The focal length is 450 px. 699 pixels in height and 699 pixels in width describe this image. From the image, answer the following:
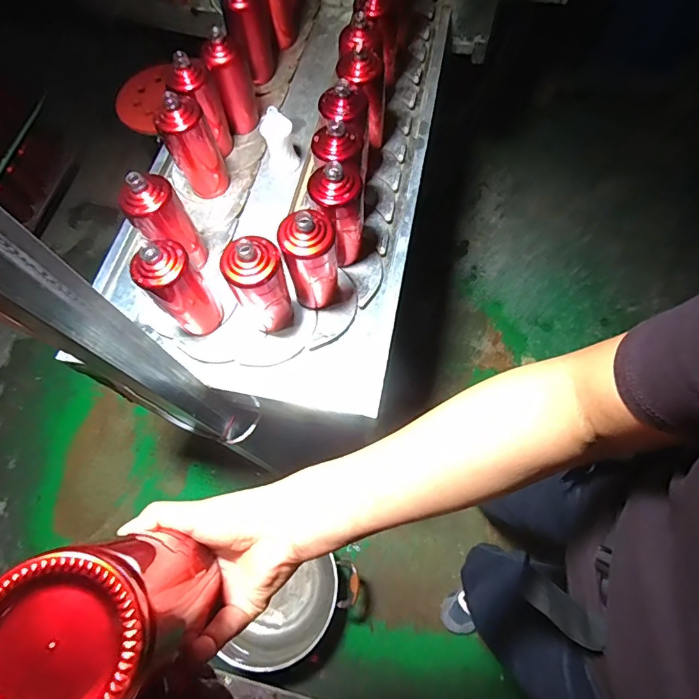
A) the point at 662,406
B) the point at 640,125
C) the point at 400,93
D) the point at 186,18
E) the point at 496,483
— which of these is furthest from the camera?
the point at 640,125

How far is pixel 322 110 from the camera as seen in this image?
0.76 meters

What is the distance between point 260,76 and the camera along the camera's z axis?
1053mm

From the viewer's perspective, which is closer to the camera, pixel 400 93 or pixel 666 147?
pixel 400 93

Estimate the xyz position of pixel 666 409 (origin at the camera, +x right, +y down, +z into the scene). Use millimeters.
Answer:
(164, 31, 235)

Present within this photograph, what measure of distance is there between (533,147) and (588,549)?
1.75m

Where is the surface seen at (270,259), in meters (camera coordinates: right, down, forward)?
(-0.111, -0.128, 0.641)

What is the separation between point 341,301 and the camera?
32.05 inches

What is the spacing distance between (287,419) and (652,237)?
1.54 m

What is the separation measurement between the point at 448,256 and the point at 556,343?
0.48 m

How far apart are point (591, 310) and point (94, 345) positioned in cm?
164.9

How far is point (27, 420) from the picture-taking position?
1.51 meters

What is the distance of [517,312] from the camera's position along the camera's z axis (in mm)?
1584

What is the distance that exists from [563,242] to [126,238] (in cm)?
143.7

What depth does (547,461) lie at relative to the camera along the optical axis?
11.79 inches

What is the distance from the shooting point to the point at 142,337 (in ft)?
1.76

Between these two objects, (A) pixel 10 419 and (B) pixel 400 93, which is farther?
(A) pixel 10 419

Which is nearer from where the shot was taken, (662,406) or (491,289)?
(662,406)

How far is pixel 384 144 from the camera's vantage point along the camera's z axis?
953 mm

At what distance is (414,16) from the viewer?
1324 mm

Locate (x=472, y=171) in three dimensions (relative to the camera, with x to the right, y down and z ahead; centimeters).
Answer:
(49.3, -71.3, 181.9)

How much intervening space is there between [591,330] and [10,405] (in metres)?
2.01

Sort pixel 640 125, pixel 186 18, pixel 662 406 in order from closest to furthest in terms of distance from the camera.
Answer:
pixel 662 406, pixel 186 18, pixel 640 125
